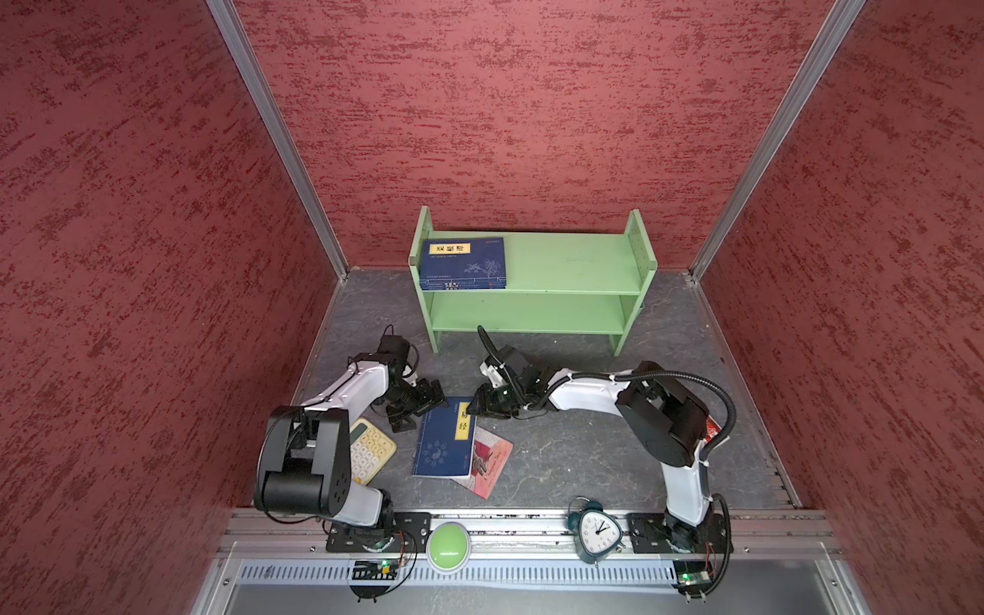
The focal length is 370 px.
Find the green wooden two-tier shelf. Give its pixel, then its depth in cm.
(554, 283), 82.0 cm
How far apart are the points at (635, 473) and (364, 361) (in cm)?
63.8
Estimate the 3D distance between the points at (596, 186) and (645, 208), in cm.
17.4
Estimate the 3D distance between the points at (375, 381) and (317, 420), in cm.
13.9
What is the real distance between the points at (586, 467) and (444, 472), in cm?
32.0
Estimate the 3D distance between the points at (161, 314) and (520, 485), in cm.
74.0
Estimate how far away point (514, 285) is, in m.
0.81
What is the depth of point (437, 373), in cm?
99.3
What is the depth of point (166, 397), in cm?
61.5
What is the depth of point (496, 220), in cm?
111.3
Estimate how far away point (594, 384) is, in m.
0.60
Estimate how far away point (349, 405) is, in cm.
51.6
